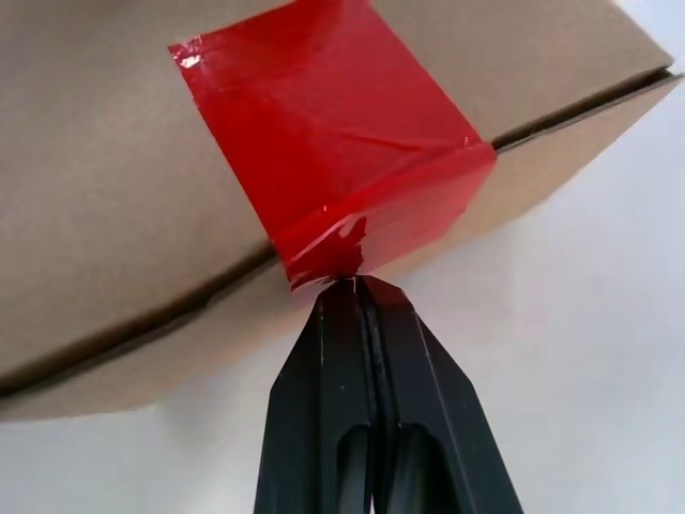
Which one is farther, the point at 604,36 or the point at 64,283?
the point at 604,36

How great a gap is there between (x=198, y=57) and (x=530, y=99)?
0.063 m

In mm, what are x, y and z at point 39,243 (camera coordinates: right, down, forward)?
(-49, -2, 70)

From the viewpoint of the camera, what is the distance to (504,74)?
83 millimetres

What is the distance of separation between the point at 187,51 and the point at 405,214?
5.1 cm

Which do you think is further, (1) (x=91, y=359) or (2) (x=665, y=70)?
(2) (x=665, y=70)

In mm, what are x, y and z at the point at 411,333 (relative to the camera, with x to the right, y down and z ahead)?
(12, 13, 70)

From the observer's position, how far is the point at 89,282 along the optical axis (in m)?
0.068

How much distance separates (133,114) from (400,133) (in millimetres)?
49

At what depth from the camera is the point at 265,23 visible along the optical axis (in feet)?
0.268

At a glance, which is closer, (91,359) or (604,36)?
(91,359)

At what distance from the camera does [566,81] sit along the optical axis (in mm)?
85

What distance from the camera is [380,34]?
8.3 centimetres

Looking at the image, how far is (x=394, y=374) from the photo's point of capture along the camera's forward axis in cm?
6.4

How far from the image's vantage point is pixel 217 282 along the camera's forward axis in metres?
0.069

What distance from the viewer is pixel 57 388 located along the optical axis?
6.9 centimetres

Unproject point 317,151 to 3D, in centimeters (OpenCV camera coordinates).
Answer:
(-0.3, -1.7, 7.2)

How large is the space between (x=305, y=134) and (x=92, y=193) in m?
0.038

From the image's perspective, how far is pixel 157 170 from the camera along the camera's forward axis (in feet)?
0.243
